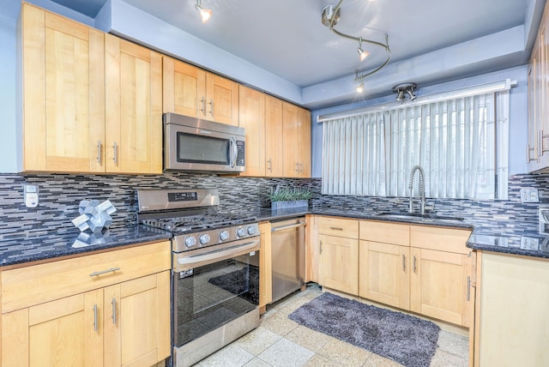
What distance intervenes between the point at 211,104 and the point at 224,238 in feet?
4.01

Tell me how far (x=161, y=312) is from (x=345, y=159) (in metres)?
2.63

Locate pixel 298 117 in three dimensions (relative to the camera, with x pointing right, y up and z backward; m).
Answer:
(0.32, 0.86, -3.52)

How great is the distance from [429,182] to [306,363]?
6.87 feet

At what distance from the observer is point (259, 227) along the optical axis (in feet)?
8.03

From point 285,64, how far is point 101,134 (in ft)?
6.04

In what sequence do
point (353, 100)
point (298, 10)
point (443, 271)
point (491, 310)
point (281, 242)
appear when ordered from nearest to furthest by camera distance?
point (491, 310) < point (298, 10) < point (443, 271) < point (281, 242) < point (353, 100)

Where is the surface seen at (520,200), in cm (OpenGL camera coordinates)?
(214, -15, -234)

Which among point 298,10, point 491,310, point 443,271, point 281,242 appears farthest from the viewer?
point 281,242

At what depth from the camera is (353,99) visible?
10.7 ft

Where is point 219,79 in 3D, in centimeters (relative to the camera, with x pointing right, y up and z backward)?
(-51, 97, -250)

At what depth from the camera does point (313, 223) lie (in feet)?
10.0

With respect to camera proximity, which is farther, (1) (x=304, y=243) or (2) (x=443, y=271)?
(1) (x=304, y=243)

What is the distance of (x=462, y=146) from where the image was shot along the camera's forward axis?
262 cm

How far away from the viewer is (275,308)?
2.66 metres

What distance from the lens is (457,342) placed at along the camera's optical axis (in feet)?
6.90

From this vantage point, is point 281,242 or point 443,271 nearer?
point 443,271

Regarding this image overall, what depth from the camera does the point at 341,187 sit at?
3.47 metres

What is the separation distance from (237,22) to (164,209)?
162 centimetres

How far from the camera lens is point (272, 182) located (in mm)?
3535

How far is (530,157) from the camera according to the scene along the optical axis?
2012 mm

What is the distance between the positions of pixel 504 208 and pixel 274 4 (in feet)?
8.46
